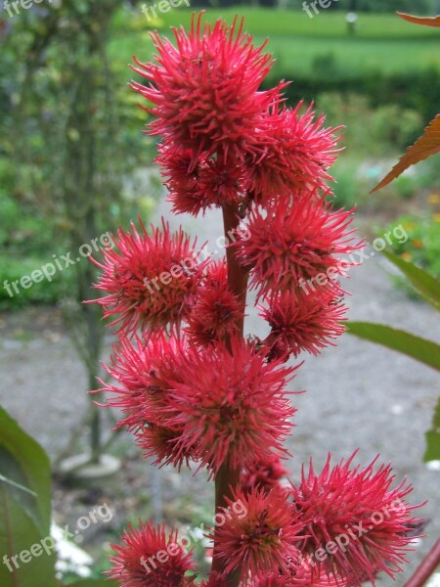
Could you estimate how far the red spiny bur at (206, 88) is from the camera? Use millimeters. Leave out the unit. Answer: 233
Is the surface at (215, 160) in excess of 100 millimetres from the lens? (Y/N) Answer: Y
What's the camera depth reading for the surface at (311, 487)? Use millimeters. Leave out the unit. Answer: 265
